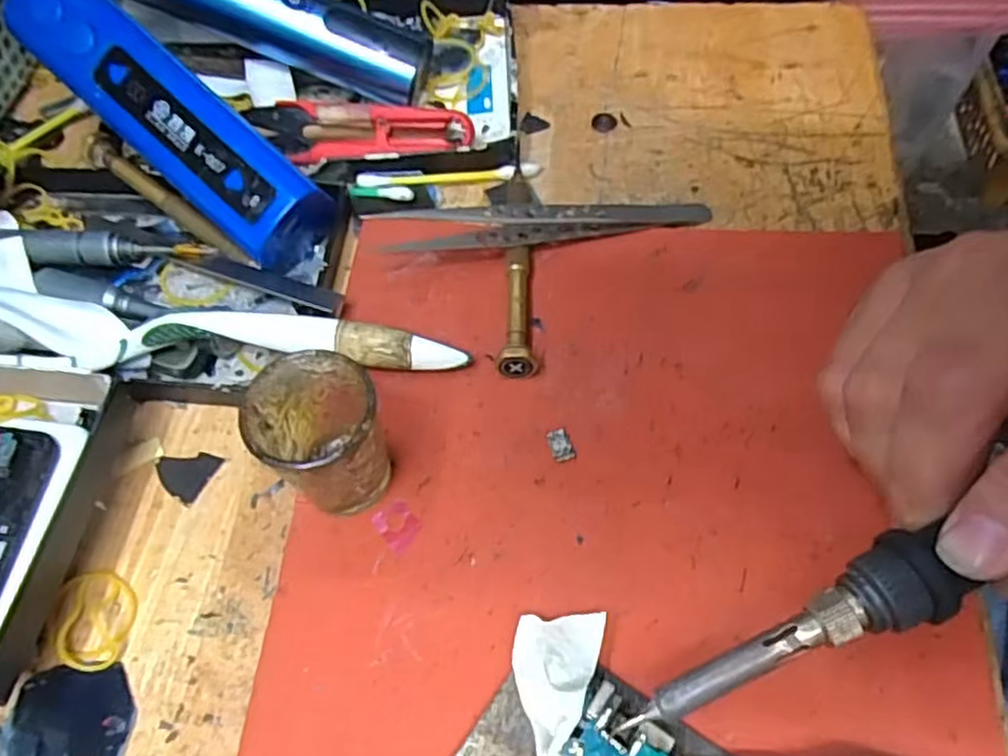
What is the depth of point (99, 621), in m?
0.216
